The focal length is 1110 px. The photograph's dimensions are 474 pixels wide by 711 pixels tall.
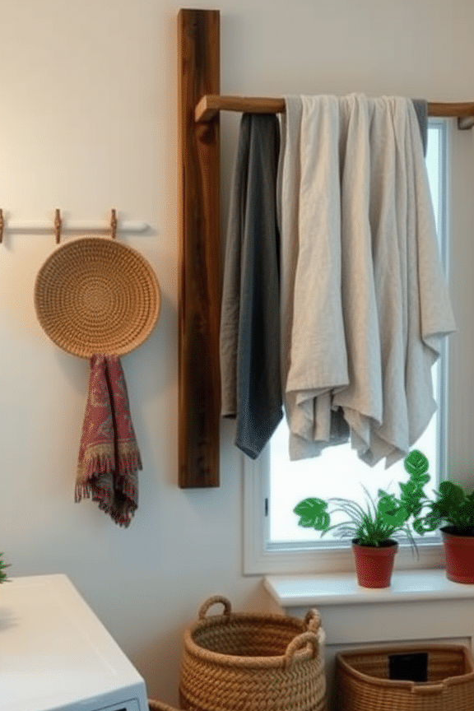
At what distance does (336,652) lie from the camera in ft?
9.95

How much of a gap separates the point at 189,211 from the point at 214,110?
0.28 metres

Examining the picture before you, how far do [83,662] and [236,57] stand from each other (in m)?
1.75

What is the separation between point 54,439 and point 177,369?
0.38m

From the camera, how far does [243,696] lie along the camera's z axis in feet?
8.66

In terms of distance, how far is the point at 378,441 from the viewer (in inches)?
114

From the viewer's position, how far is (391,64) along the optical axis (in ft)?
10.2

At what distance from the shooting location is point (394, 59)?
123 inches

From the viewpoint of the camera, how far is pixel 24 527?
299 centimetres

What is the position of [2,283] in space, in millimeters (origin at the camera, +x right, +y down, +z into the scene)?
(-622, -190, 2971)

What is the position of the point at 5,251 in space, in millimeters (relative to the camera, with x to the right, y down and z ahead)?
(-613, -275, 2970)

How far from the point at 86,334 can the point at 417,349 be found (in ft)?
2.85

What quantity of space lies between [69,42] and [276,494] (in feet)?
4.43

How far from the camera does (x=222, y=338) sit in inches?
113

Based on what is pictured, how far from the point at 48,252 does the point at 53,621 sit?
3.58 ft

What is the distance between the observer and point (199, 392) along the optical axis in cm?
301

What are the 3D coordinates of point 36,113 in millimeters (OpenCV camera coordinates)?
(-529, -639, 2976)

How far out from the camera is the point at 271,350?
2.86 m
